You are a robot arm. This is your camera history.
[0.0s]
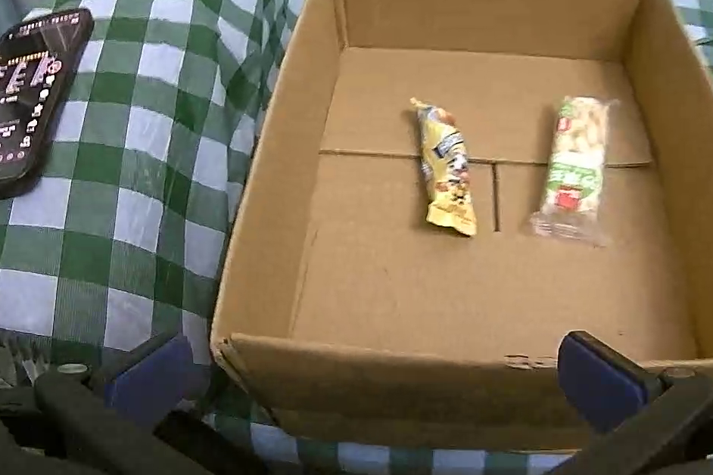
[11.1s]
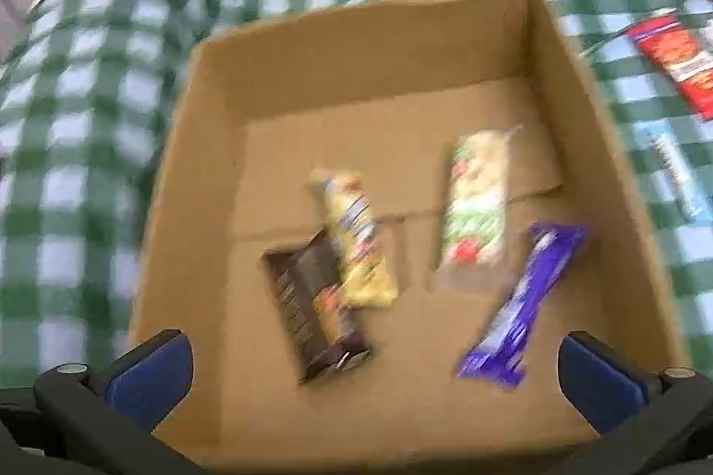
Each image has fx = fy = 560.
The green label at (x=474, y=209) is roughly 42 millimeters across.
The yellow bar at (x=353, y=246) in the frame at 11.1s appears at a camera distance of 374 millimeters.
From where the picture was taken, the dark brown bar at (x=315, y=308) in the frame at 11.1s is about 362 millimeters away.
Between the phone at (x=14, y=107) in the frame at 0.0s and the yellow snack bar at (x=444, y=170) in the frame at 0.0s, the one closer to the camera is the phone.
